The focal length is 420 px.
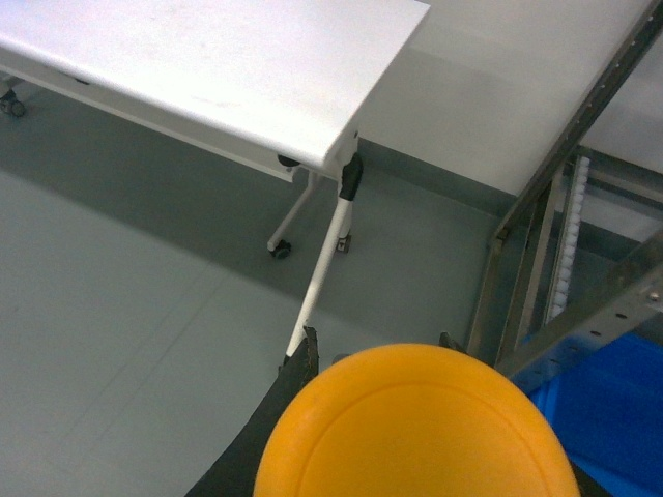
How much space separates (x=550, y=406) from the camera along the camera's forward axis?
2.194ft

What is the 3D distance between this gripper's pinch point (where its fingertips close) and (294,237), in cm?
122.9

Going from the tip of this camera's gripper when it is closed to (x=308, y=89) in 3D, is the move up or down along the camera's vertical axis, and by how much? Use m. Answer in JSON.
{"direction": "up", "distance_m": 0.250}

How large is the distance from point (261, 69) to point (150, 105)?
15.5cm

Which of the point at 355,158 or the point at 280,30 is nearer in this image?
the point at 280,30

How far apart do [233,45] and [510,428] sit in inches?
25.72

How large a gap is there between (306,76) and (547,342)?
1.708 feet

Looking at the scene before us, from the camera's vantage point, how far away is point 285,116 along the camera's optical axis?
0.52 m

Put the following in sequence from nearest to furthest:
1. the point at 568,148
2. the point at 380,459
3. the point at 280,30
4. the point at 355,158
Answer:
the point at 380,459, the point at 280,30, the point at 355,158, the point at 568,148

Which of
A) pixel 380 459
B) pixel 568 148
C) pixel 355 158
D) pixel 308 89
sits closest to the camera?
pixel 380 459

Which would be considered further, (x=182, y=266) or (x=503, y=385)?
(x=182, y=266)

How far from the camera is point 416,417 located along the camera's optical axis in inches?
2.70

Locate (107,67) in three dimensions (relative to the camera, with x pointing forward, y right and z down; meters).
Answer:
(0.536, -0.298, -0.249)

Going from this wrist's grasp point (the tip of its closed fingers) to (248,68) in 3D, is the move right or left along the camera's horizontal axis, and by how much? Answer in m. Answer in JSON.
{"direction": "left", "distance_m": 0.131}

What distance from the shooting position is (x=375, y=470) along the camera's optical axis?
64 mm

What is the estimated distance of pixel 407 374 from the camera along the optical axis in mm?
73

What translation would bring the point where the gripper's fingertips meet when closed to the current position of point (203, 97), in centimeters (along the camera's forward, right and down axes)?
(41.9, -17.7, -22.6)

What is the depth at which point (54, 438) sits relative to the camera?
0.93m

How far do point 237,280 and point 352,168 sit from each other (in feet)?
1.71

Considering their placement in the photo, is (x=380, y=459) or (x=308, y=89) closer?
(x=380, y=459)

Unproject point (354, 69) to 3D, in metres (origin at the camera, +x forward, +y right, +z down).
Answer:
(0.598, 0.025, -0.273)

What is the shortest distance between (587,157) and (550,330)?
75.6 cm

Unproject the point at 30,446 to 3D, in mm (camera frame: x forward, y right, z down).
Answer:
(915, -675, 415)

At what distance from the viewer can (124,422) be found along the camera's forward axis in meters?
0.96

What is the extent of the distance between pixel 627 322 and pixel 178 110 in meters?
0.61

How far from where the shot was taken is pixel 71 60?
537 millimetres

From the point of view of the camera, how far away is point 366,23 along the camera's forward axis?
2.244ft
